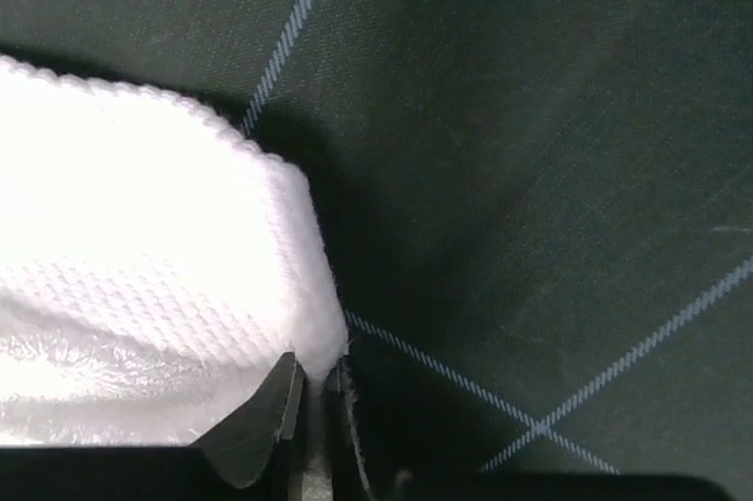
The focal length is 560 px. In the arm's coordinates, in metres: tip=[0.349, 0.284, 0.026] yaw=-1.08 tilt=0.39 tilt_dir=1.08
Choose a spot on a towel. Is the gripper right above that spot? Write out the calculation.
Towel: at (80, 284)
Going straight down, the gripper lands at: (326, 339)
Offset right in the image ≈ -0.068 m
Offset up in the image ≈ 0.015 m
Image right, in the arm's axes = (cos(yaw), sin(yaw)) = (cos(-1.08), sin(-1.08)) = (0.471, -0.882)
Image up, in the arm's axes = (-sin(yaw), cos(yaw)) = (0.882, 0.471)
Move = offset right · image right + offset up · image up = -0.068 · (0.471, -0.882) + 0.015 · (0.882, 0.471) = (-0.019, 0.067) m
Goal = tip + move = (0.349, 0.284) + (-0.019, 0.067) = (0.330, 0.351) m
Distance to move = √((-0.019)² + 0.067²) = 0.070 m
Lined up (within 0.02 m)? 0.070 ≥ 0.02, so no
